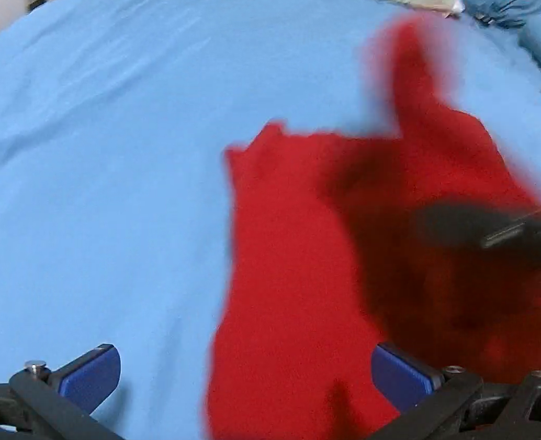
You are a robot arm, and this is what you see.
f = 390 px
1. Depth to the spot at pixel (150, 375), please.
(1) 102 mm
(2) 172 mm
(2) 172 mm
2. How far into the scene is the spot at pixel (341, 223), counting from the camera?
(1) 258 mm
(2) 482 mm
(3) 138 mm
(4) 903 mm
(1) 258 mm
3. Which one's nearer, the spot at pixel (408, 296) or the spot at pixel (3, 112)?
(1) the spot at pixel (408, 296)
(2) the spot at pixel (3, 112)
(1) the spot at pixel (408, 296)
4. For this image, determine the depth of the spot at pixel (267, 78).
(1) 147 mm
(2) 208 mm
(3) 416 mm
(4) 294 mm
(3) 416 mm
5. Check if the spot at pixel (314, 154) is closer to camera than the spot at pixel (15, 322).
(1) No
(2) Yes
(1) No
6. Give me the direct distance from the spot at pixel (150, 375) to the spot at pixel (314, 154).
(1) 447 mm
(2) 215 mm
(2) 215 mm
